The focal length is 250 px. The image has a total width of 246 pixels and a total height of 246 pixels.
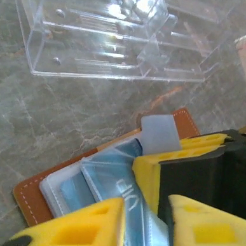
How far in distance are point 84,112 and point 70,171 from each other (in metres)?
0.048

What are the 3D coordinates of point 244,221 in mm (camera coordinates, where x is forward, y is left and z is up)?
(69, -35, -28)

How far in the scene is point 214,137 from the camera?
0.168 m

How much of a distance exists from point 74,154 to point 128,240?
0.064 m

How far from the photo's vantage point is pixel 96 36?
8.63 inches

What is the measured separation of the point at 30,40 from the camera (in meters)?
0.182

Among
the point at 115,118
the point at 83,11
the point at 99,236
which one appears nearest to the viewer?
the point at 99,236

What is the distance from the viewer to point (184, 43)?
0.296 m

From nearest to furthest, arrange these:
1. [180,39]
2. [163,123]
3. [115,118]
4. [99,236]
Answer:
[99,236] < [163,123] < [115,118] < [180,39]

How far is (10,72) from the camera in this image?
166mm

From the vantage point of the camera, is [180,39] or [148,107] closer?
[148,107]

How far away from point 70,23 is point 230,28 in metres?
0.296

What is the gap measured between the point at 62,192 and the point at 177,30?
235mm

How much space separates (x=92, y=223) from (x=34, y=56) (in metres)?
0.140

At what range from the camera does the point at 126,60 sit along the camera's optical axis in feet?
0.749

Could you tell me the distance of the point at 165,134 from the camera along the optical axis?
0.553 ft

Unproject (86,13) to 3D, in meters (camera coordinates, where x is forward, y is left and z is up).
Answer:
(0.221, 0.032, 0.097)

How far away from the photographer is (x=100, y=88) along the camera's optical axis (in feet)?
0.659

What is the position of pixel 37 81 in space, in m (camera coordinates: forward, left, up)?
(0.174, 0.057, 0.028)

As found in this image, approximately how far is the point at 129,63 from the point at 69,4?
0.071 metres

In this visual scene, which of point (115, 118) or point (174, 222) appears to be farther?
point (115, 118)

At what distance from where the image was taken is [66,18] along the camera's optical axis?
0.678ft

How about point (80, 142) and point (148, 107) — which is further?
point (148, 107)
